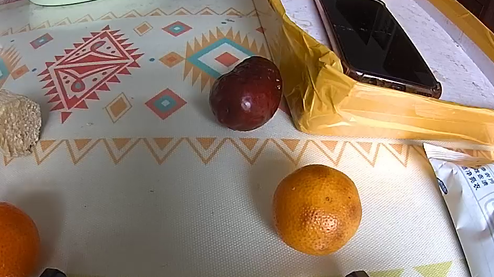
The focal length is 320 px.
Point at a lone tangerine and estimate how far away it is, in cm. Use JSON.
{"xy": [317, 209], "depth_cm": 10.1}
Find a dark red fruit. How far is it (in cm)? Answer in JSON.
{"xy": [245, 92], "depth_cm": 14.0}
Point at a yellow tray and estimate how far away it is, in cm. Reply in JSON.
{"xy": [394, 116], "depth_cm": 13.4}
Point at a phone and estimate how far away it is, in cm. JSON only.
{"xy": [374, 40], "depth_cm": 20.2}
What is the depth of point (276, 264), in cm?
12.0
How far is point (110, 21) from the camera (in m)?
0.239
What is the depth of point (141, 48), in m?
0.210
